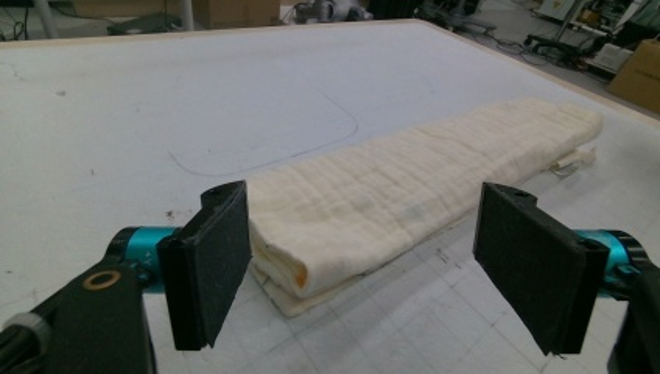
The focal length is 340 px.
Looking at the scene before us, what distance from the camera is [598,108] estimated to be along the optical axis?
40.2 cm

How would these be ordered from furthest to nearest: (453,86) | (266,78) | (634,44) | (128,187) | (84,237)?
(634,44) > (453,86) > (266,78) > (128,187) > (84,237)

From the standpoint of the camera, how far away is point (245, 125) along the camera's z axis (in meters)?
0.252

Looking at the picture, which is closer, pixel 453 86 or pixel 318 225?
pixel 318 225

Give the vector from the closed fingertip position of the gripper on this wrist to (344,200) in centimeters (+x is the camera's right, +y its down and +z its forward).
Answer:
(-0.2, -0.1, 5.9)

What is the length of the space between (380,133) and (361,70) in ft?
0.413

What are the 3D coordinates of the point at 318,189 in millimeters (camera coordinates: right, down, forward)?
(-6, 1, 176)

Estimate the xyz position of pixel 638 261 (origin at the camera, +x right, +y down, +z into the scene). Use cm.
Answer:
(6.5, 1.5, 7.0)

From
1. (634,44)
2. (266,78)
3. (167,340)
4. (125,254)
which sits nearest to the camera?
(125,254)

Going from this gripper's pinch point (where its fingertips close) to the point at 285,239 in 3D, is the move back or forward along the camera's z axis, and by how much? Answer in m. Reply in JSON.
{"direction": "forward", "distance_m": 0.032}

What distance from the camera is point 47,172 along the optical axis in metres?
0.186

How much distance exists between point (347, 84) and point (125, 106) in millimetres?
194

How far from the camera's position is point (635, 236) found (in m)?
0.226

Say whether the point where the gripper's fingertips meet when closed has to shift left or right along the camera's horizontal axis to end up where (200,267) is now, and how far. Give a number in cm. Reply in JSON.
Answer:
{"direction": "left", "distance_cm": 3.6}

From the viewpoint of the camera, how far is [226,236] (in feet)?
0.271

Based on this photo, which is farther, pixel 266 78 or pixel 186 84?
pixel 266 78

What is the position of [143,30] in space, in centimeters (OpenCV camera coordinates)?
(-107.3, -90.2, 193.1)

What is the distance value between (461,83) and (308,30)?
20.7 cm

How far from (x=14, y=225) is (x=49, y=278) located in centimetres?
4.0

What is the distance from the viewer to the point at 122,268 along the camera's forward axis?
6.6cm

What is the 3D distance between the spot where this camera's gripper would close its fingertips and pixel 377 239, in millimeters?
50

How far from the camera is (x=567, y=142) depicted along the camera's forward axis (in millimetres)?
245

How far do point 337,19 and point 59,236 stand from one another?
8.310 ft

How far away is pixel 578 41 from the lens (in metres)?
3.274

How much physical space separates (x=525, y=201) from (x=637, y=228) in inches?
8.66

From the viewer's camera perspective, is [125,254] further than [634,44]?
No

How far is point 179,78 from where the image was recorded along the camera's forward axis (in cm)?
29.0
